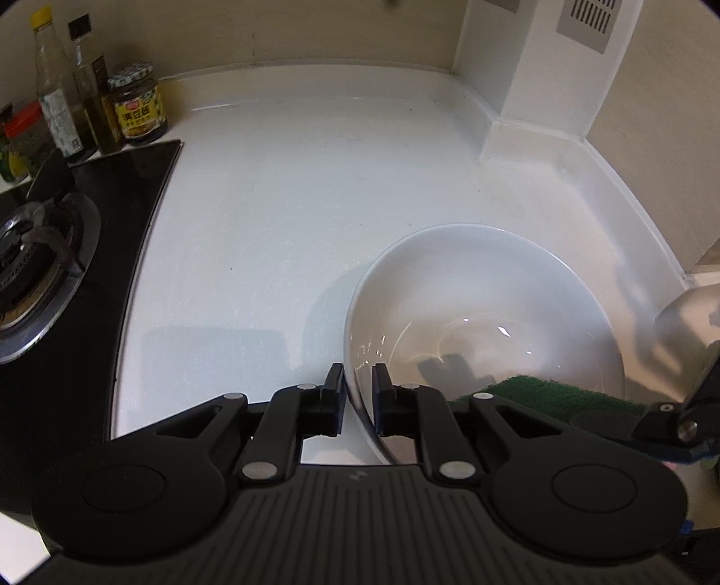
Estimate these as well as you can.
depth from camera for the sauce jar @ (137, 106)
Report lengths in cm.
approx. 28.5 cm
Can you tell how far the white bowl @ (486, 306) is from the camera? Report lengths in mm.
approx. 211 mm
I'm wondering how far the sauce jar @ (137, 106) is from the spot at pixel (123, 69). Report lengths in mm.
approx. 65 mm
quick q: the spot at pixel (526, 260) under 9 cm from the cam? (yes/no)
no
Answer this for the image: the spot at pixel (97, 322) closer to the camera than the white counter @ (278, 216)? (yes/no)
yes
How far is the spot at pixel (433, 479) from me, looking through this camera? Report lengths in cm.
approx. 5.8 cm
